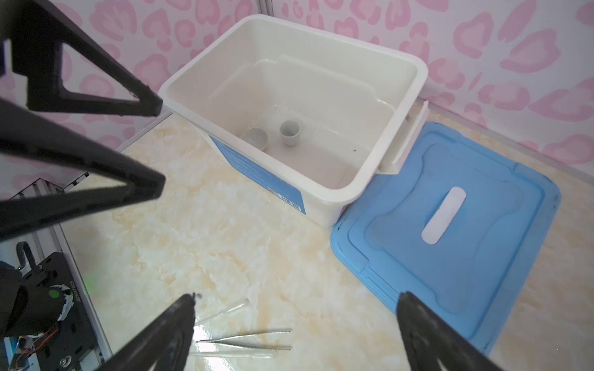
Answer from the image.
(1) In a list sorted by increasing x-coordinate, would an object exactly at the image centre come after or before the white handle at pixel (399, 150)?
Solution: before
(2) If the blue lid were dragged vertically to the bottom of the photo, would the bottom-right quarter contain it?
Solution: yes
